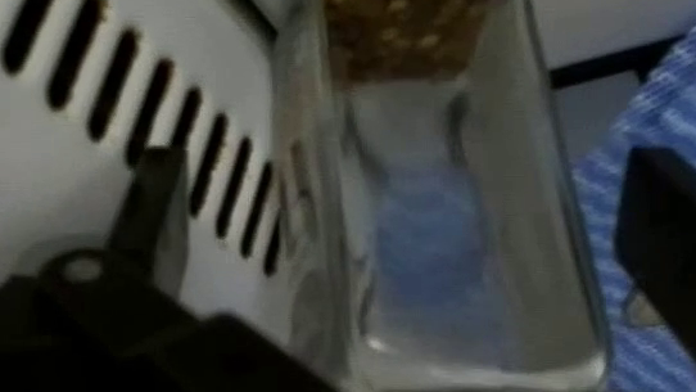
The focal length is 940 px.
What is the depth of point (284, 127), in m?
0.179
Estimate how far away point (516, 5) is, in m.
0.172
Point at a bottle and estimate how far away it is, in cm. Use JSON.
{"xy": [441, 170], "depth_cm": 15.4}
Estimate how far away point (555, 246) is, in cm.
14.7
